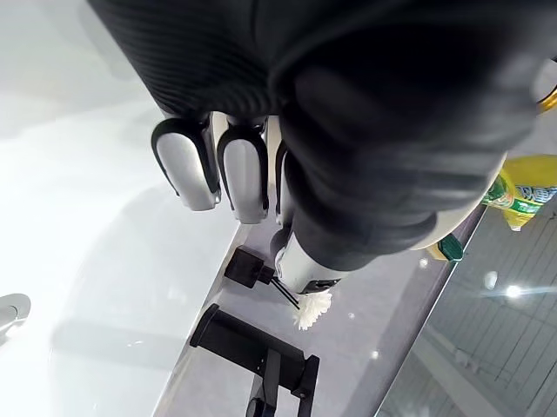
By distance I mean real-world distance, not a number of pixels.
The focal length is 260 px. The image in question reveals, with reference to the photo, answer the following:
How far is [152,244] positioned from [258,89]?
0.236 m

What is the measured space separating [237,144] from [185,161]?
20 mm

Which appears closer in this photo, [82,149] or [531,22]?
[531,22]

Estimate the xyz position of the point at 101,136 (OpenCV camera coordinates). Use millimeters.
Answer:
(-129, -58, 183)

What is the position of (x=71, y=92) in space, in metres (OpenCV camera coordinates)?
(-0.123, -0.073, 0.149)

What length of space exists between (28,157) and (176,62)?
0.149 m

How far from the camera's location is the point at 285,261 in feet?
0.344

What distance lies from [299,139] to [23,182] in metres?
0.188

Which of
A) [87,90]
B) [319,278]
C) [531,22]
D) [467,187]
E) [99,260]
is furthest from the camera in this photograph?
[99,260]

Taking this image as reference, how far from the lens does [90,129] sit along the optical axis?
6.81 inches

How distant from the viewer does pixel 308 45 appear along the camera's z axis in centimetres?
5.2

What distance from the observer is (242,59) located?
6.5 cm

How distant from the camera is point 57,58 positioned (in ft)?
0.435

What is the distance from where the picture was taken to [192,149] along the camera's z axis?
0.304 ft

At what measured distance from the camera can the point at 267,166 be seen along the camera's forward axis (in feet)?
0.339

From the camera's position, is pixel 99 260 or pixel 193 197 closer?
pixel 193 197

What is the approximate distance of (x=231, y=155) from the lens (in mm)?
97
